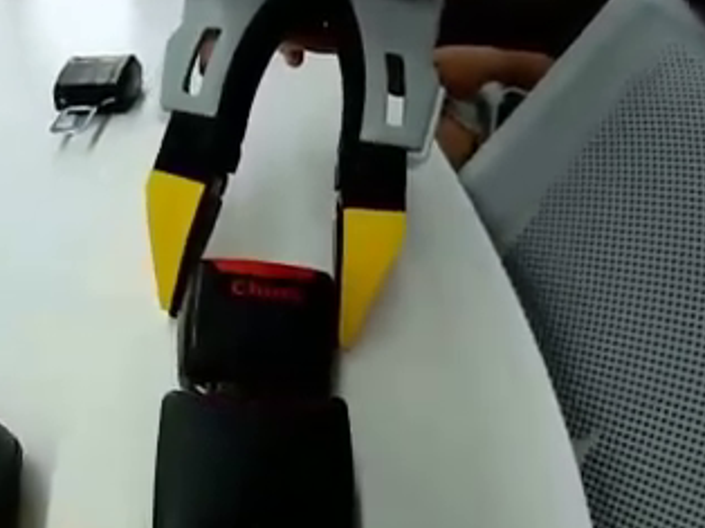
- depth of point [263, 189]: 23.1 cm
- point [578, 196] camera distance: 23.6 cm
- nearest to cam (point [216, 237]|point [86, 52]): Point [216, 237]
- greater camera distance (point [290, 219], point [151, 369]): Point [290, 219]
